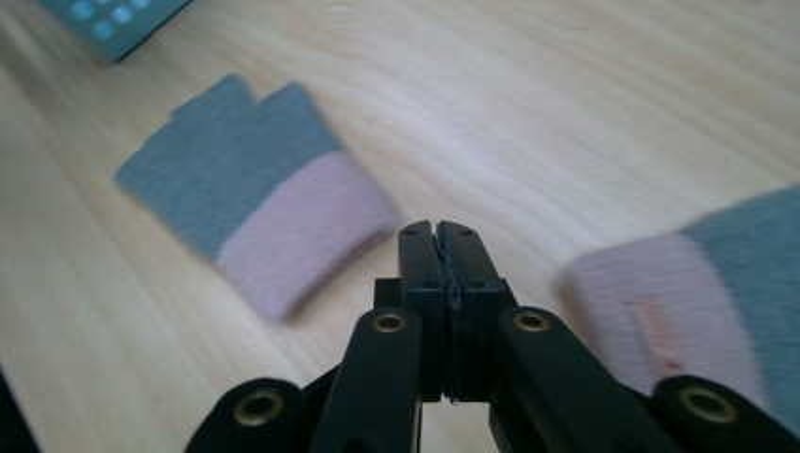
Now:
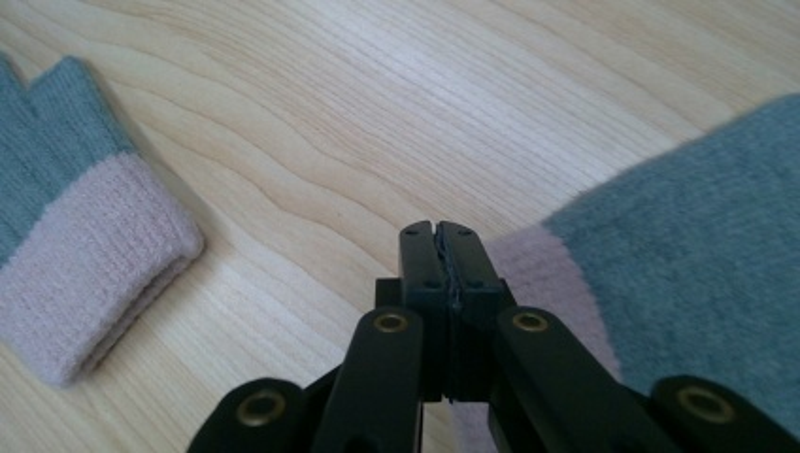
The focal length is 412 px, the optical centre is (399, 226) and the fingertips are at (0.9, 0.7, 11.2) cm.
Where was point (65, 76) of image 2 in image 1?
[291, 95]
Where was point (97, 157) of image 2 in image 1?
[318, 152]
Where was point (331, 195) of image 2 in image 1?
[497, 200]
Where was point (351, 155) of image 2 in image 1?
[515, 172]
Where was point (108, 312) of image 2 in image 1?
[325, 265]
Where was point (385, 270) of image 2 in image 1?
[541, 261]
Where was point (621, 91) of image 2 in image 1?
[740, 142]
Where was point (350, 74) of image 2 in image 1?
[515, 113]
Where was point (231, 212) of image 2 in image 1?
[413, 204]
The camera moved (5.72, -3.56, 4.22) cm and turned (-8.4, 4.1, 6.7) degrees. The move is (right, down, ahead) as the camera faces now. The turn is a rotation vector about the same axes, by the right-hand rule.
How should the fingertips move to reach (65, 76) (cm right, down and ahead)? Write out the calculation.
Same point in image 1: (291, 95)
Lens distortion: small
Without the rotation = (291, 95) rotated by (8.4, -4.1, -6.7) degrees = (232, 38)
Parallax in x = 232 − 65 = 167 px
Pixels from centre = 232 − 399 = -167 px
Depth = (focal length × move right − pixels from centre × move ahead) ÷ parallax = (412 × 5.72 − (-167) × 4.22) ÷ 167 = (2356.64 − (-704.74)) ÷ 167 = 3061.38 ÷ 167 = 18.3 cm
Right of the camera ≈ -15.0 cm
Down from the camera ≈ -6.7 cm
Offset = (right, down, depth) − fingertips = (-15.0, -6.7, 18.3) − (0.9, 0.7, 11.2) = (-15.9, -7.4, 7.1) cm
Would closing now pinch that exact spot? no
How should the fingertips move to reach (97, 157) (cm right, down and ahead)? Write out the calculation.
Same point in image 1: (318, 152)
Lens distortion: small
Without the rotation = (318, 152) rotated by (8.4, -4.1, -6.7) degrees = (271, 98)
Parallax in x = 271 − 97 = 174 px
Pixels from centre = 271 − 399 = -128 px
Depth = (focal length × move right − pixels from centre × move ahead) ÷ parallax = (412 × 5.72 − (-128) × 4.22) ÷ 174 = (2356.64 − (-540.16)) ÷ 174 = 2896.8 ÷ 174 = 16.6 cm
Right of the camera ≈ -12.3 cm
Down from the camera ≈ -2.8 cm
Offset = (right, down, depth) − fingertips = (-12.3, -2.8, 16.6) − (0.9, 0.7, 11.2) = (-13.2, -3.5, 5.4) cm
Would closing now pinch that exact spot? no
